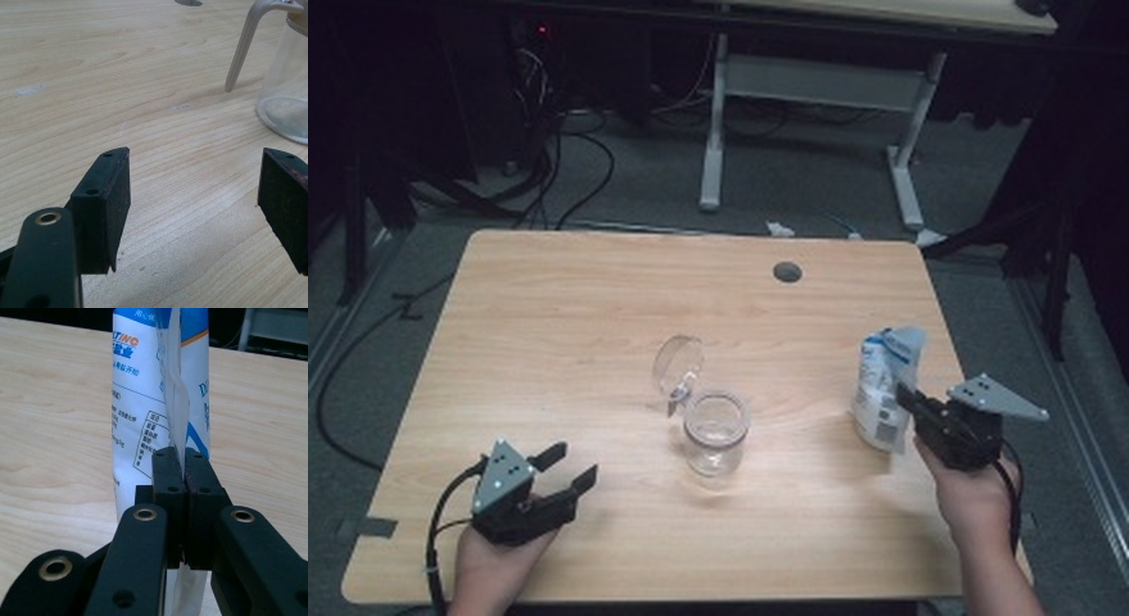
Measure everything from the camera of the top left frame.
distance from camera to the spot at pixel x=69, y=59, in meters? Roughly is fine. 0.28 m or so.
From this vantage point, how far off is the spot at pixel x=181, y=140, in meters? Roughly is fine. Looks like 0.20 m.
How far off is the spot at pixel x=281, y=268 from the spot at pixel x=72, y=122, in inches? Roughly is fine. That's roughly 6 in.
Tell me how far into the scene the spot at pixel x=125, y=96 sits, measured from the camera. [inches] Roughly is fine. It's about 9 in away.
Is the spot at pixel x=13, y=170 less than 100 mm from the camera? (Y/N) N
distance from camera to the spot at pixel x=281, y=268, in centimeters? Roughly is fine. Maybe 13 cm.
